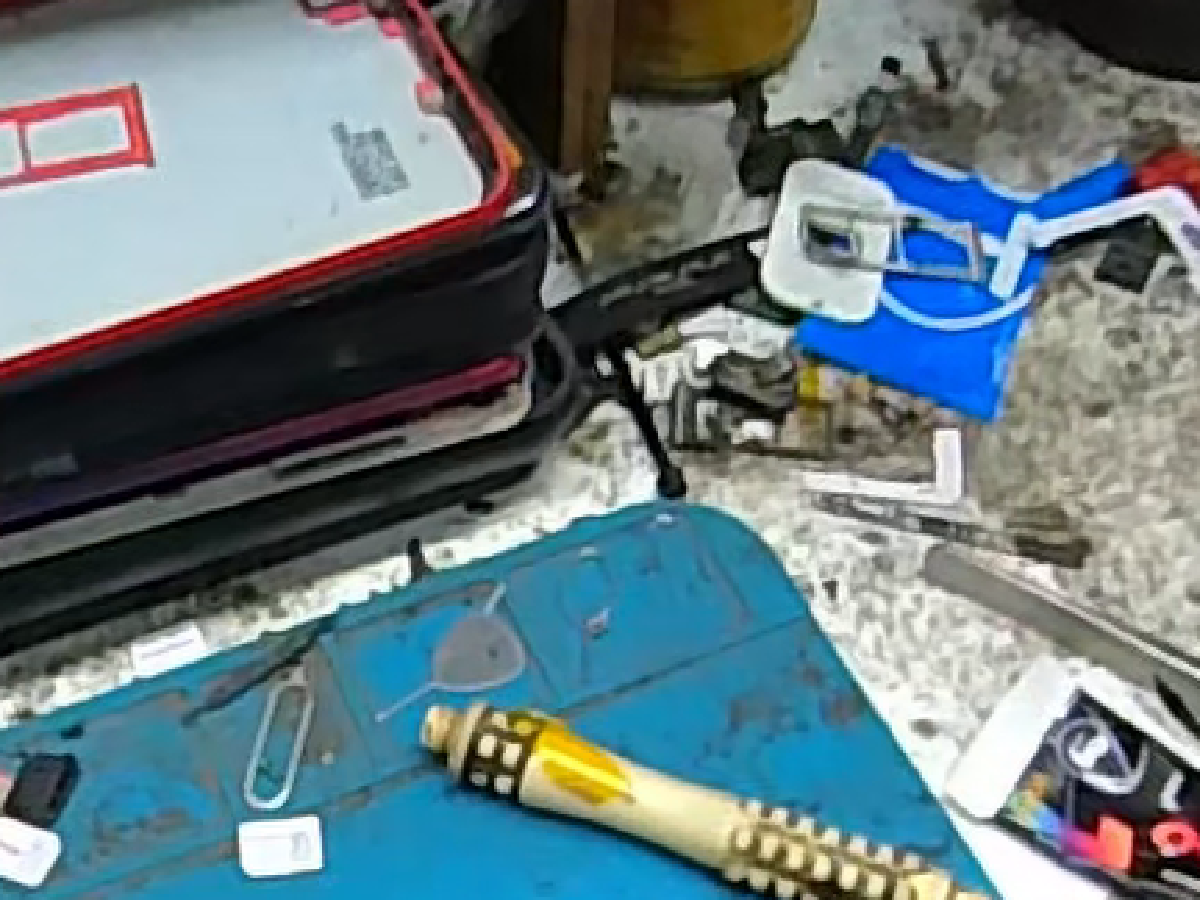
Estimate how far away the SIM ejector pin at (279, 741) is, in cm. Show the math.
Endpoints: (301, 665), (260, 815)
Actual span: about 2.5 cm
Apparent span = sqrt((301 - 260)^2 + (815 - 665)^2) = 156 px
Focal length: about 1750 px
Distance = focal length * actual span / apparent span = 1750 * 2.5 / 156 = 28.0 cm
